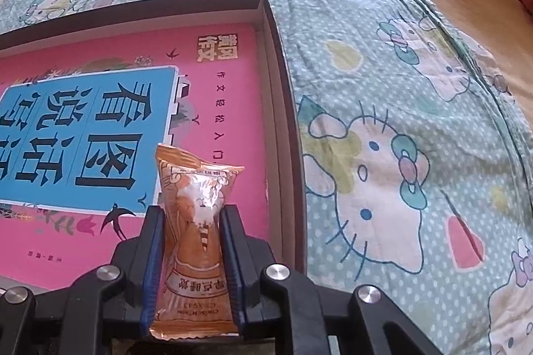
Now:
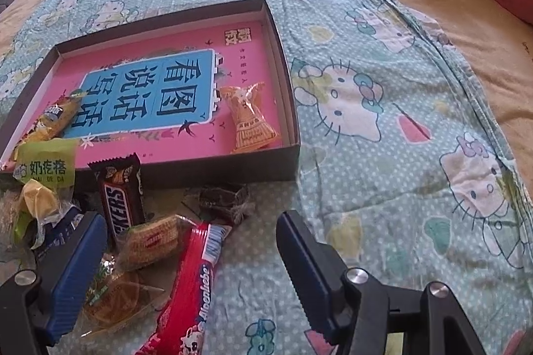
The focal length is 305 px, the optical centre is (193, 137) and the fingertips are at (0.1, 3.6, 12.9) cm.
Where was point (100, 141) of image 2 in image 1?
[0, 213]
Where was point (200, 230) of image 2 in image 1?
out of view
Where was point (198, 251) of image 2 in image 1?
out of view
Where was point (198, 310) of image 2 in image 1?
out of view
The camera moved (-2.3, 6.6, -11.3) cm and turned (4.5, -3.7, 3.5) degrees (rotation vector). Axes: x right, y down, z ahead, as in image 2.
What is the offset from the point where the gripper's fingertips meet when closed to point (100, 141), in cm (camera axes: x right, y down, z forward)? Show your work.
In image 1: (0, 213)
Lens distortion: too large to triangulate
Depth by eye ≈ 28.0 cm
Right of the camera ≈ -8.8 cm
Down from the camera ≈ 0.4 cm
From the fingertips = (right, down, depth) − fingertips = (-8.8, 0.4, 28.0) − (0.1, 3.6, 12.9) = (-8.9, -3.2, 15.1) cm
Would closing now pinch that exact spot? no
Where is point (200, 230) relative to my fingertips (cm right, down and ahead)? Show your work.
In image 1: out of view, so can't triangulate
Depth by eye ≈ 18.3 cm
Right of the camera ≈ 0.4 cm
Down from the camera ≈ 5.8 cm
From the fingertips = (right, down, depth) − fingertips = (0.4, 5.8, 18.3) − (0.1, 3.6, 12.9) = (0.3, 2.2, 5.4) cm
Would closing now pinch that exact spot? no
